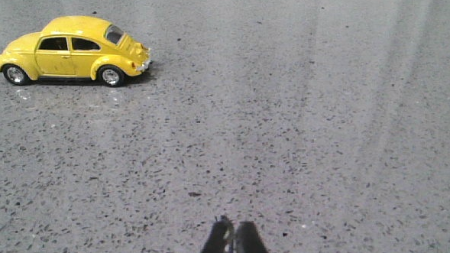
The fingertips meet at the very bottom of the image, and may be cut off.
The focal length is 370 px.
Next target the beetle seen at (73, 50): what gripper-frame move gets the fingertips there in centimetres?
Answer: 11.3 centimeters left, 3.9 centimeters up, 18.0 centimeters forward
